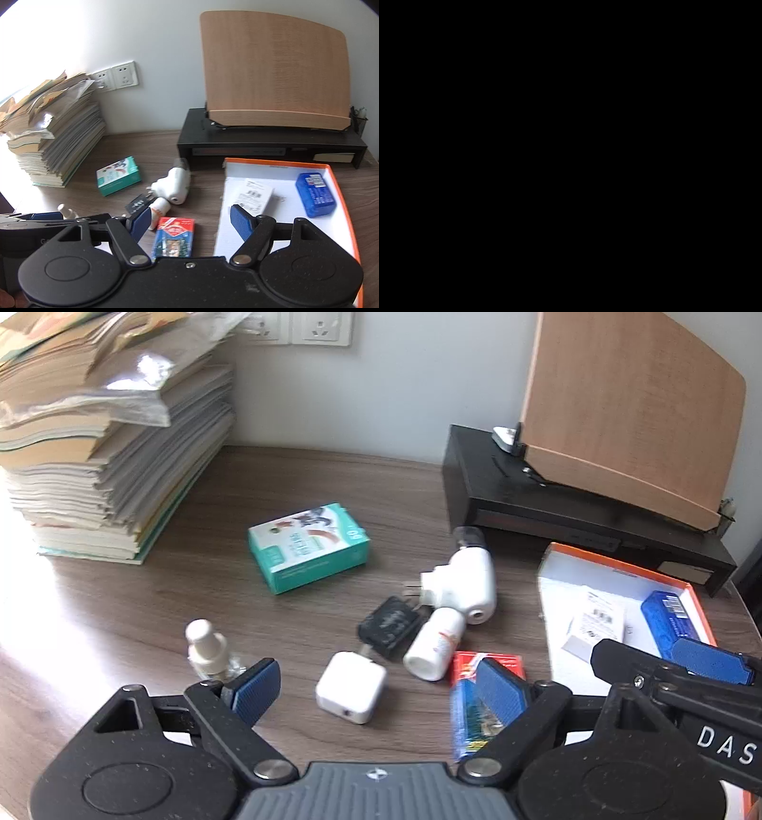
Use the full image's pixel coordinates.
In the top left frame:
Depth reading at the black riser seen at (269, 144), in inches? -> 13.0 in
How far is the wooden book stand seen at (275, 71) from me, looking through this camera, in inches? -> 12.5 in
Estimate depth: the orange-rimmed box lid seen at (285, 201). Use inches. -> 11.8 in
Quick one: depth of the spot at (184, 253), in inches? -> 9.4 in
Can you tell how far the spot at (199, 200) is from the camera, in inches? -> 13.4 in
